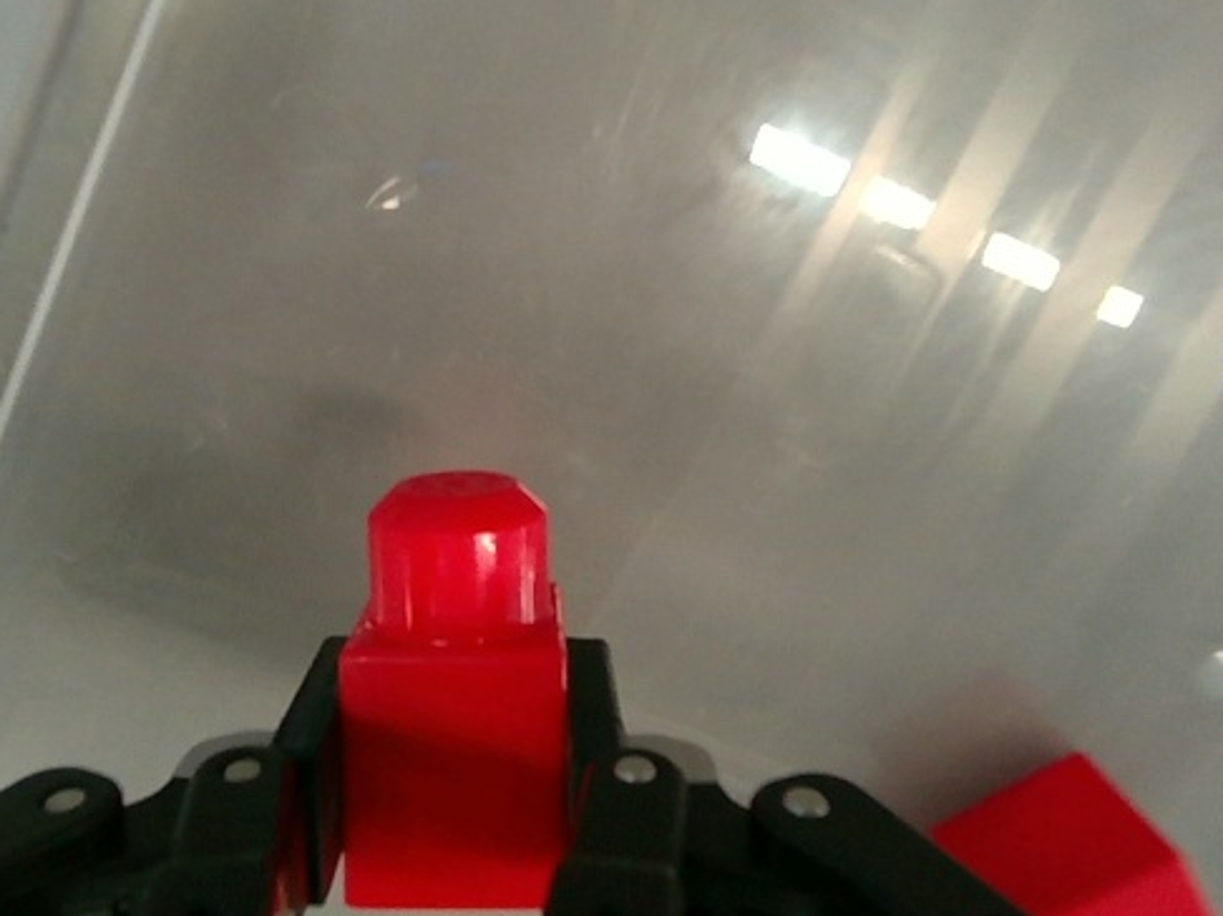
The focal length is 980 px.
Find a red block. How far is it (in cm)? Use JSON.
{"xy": [454, 688], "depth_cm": 13.2}
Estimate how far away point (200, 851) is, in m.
0.10
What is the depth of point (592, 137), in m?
0.17
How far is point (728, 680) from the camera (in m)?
0.20
